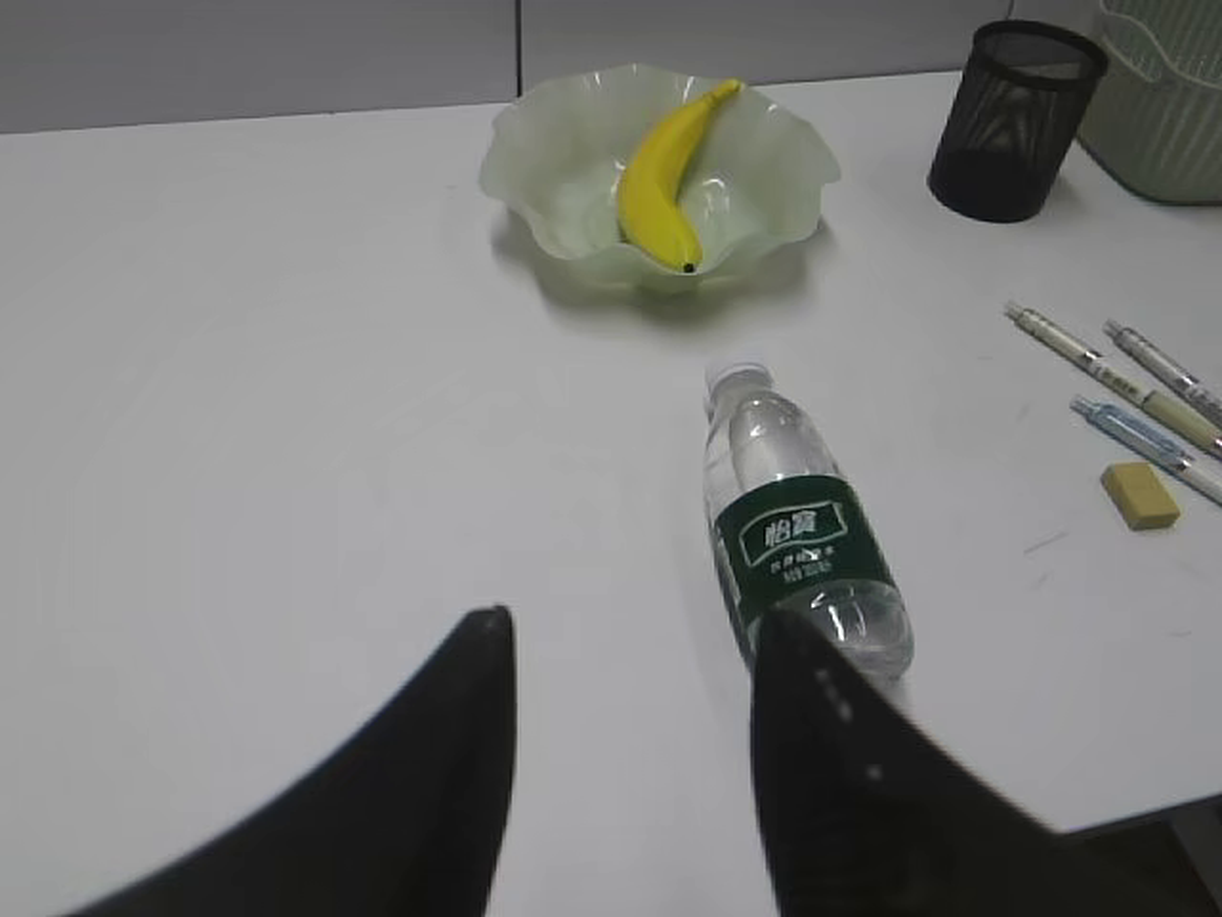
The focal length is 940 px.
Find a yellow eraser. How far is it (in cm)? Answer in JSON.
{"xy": [1135, 488], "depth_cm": 45.8}
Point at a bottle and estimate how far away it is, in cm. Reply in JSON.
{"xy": [795, 545], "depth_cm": 37.9}
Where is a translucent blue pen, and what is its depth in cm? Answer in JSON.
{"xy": [1156, 447], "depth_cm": 48.1}
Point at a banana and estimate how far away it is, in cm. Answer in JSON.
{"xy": [655, 224], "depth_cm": 52.5}
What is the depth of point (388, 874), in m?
0.065
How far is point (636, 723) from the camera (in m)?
0.374
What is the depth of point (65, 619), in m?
0.392
